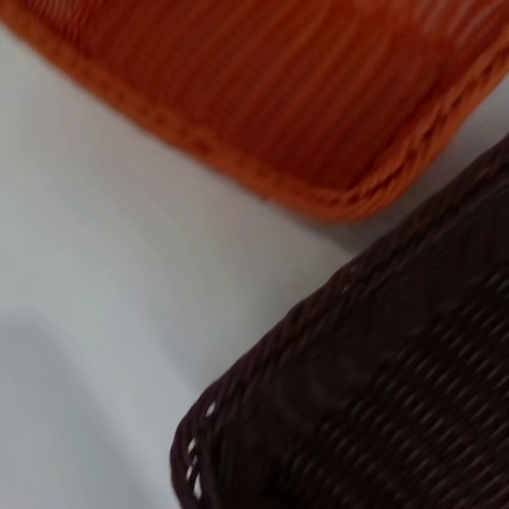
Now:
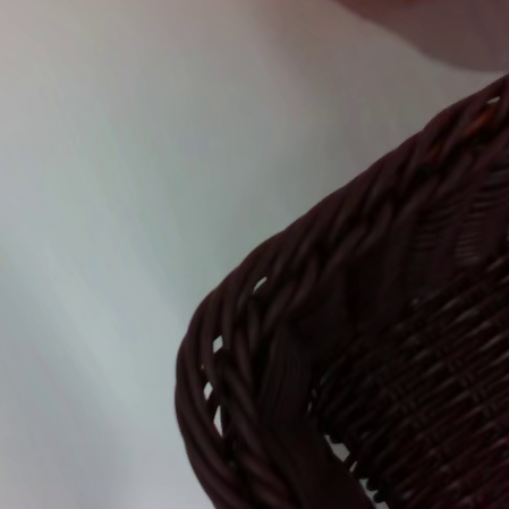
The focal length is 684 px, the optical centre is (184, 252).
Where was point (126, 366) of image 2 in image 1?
[162, 461]
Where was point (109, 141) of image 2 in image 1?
[147, 304]
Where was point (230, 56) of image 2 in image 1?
[226, 247]
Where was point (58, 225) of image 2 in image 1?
[114, 362]
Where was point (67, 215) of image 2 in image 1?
[120, 356]
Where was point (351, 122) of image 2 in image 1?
[307, 288]
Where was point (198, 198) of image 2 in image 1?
[208, 341]
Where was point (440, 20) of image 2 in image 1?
[360, 222]
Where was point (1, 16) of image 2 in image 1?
[76, 227]
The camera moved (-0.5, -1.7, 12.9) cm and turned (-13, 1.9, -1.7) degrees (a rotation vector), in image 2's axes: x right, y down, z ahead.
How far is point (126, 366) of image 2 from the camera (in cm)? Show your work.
In image 1: (162, 461)
Lens distortion: small
Corrected for the turn = (162, 461) rotated by (13, -1.9, 1.7) degrees = (137, 299)
Shift in y = 299 - 366 = -67 px
Pixels from centre = 299 - 252 = 47 px
Depth = (focal length × move down - pixels from centre × move ahead) / shift = (684 × (-1.7) - 47 × 12.9) / (-67) = (-1162.8 - 606.3) / (-67) = -1769.1 / (-67) = 26.4 cm
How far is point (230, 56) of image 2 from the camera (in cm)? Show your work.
In image 1: (226, 247)
Lens distortion: small
Corrected for the turn = (226, 247) rotated by (13, -1.9, 1.7) degrees = (207, 90)
Shift in y = 90 - 56 = 34 px
Pixels from centre = 90 - 252 = -162 px
Depth = (focal length × move down - pixels from centre × move ahead) / shift = (684 × (-1.7) - (-162) × 12.9) / 34 = (-1162.8 - (-2089.8)) / 34 = 927 / 34 = 27.3 cm
